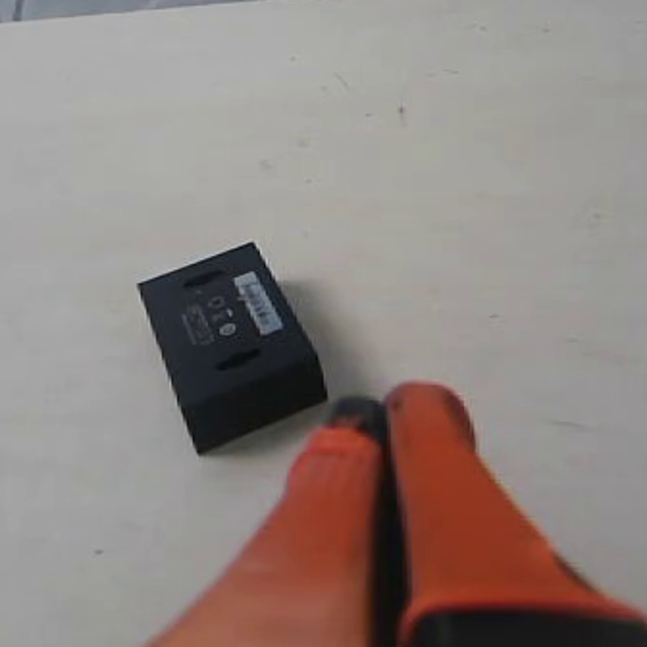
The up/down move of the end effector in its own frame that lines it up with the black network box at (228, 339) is 0.101 meters down.
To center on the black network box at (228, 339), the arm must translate left.
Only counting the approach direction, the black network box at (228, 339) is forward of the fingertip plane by 0.227 meters.
